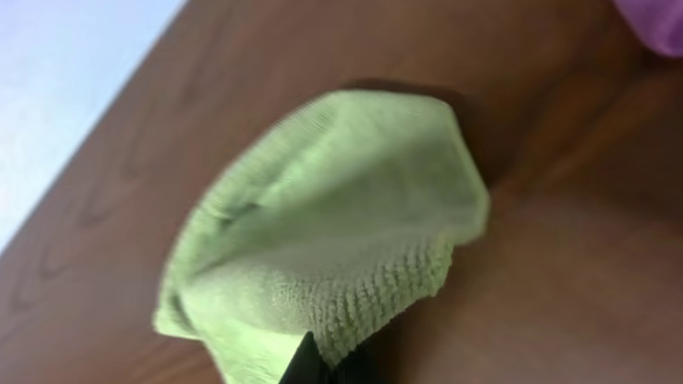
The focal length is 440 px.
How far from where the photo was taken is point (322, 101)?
11.09 inches

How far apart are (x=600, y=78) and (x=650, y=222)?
66 mm

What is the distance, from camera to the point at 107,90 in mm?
496

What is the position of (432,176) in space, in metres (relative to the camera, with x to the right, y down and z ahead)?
(0.047, -0.008, 0.231)

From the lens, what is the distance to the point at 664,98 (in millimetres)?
183

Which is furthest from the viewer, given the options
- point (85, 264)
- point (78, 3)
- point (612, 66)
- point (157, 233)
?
point (85, 264)

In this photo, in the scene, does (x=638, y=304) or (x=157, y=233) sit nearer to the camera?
(x=638, y=304)

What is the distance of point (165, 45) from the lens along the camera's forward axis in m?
0.44

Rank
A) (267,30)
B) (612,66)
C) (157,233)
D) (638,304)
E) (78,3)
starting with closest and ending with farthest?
(638,304) < (612,66) < (267,30) < (157,233) < (78,3)

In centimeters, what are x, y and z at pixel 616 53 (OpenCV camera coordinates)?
(12.0, -6.0, 19.6)

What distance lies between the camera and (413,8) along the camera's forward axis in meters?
0.27

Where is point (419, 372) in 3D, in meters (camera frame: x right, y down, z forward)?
(0.039, 0.091, 0.220)

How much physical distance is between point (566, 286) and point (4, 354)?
0.65m

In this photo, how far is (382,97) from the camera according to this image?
25.8 centimetres

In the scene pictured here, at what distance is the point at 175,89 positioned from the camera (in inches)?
16.21

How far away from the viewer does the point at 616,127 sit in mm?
191

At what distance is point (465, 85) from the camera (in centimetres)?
23.6

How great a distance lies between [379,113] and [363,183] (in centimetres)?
4.1

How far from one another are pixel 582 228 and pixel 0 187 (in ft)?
2.18

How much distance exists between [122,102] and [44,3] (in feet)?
0.37

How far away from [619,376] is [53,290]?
538 mm

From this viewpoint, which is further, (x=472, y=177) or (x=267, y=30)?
(x=267, y=30)

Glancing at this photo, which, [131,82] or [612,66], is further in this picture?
[131,82]
